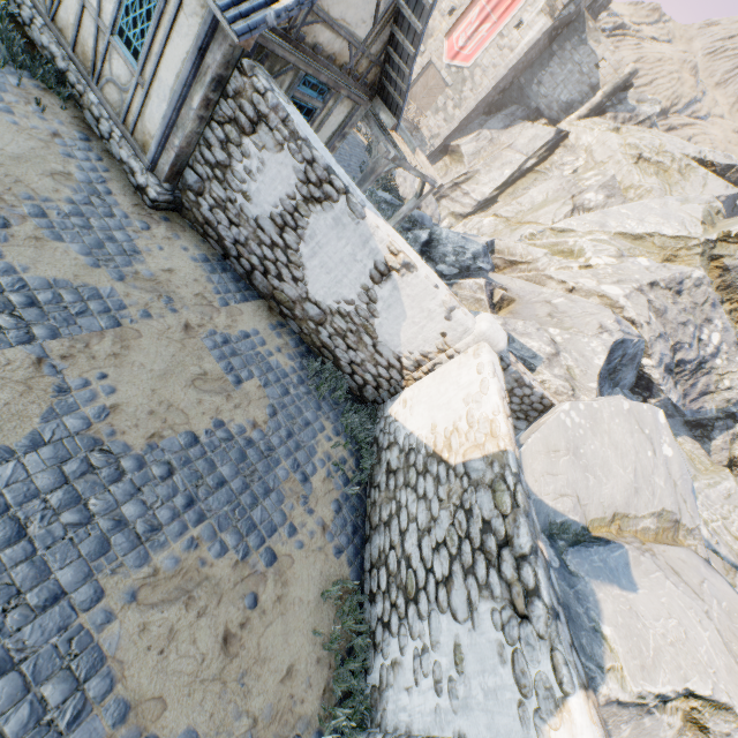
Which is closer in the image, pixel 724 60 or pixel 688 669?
pixel 688 669

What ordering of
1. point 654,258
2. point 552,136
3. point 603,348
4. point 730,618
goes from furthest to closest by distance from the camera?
point 552,136 → point 654,258 → point 603,348 → point 730,618

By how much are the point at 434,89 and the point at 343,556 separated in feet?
132

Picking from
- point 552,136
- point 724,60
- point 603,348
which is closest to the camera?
point 603,348

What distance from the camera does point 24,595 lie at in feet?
11.3

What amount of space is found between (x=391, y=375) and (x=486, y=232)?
2295 centimetres

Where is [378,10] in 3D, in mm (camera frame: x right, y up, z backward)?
(178, 6508, -6707)

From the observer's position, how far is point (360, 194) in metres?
6.34

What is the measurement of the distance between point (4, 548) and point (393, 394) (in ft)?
19.8

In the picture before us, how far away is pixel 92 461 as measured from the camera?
4.31 metres

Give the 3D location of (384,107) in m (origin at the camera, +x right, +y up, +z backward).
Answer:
(0.36, 6.10, -8.62)

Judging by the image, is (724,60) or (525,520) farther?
(724,60)

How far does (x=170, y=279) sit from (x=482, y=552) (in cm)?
648

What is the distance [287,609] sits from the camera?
16.3ft

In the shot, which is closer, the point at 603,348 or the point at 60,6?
the point at 60,6

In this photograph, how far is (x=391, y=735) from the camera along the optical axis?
440cm

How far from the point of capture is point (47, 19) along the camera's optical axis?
22.3ft

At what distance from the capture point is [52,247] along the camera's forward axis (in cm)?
526

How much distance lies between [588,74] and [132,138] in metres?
38.5

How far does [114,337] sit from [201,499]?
2.60m

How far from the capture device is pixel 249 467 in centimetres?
563

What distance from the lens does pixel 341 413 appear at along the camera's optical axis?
7.59m

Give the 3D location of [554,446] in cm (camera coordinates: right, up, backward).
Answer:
(335, -141, -669)
